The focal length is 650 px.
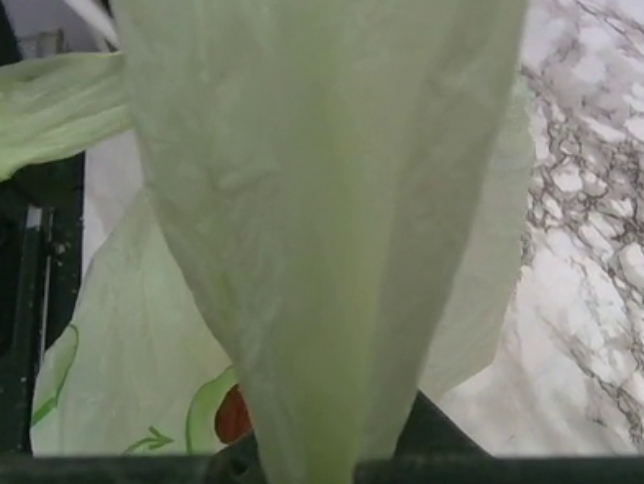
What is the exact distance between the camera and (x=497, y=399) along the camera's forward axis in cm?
36.1

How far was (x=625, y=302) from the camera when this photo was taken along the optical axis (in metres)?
0.395

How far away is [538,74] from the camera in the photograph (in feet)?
1.860

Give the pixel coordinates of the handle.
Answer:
(317,161)

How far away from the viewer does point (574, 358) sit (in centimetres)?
37.2

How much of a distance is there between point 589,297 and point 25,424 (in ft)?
1.159

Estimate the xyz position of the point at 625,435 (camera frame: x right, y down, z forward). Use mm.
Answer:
(168, 107, 337)

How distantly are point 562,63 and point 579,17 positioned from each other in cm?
8.6

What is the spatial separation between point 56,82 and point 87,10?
10.14 inches

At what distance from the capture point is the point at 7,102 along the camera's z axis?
198mm

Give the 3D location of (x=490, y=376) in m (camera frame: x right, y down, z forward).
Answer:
(0.100, 0.080, 0.372)

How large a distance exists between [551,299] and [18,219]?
0.385m

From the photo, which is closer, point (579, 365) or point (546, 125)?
point (579, 365)

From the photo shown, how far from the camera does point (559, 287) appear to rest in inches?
16.07

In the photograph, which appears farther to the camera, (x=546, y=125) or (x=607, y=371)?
(x=546, y=125)

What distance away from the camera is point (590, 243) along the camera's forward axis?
43.0 centimetres

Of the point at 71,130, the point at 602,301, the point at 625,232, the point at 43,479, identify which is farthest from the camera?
the point at 625,232

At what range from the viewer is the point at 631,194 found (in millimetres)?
457
